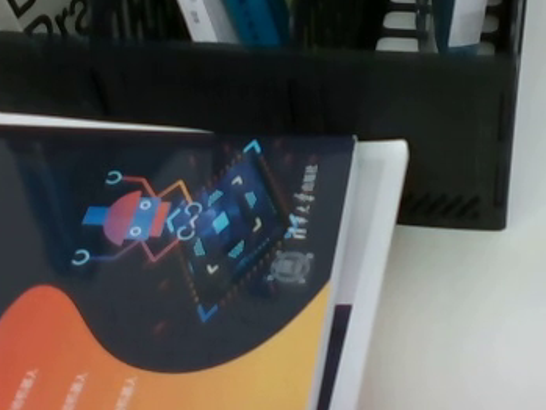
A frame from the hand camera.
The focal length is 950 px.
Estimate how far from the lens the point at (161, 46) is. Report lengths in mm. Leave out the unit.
371
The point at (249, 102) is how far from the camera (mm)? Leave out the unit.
380
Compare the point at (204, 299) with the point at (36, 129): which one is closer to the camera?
point at (204, 299)
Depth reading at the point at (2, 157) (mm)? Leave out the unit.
380
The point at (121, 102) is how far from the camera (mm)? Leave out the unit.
398
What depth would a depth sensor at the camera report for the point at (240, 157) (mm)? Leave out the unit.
362
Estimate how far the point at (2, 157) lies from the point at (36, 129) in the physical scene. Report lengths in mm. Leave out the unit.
20
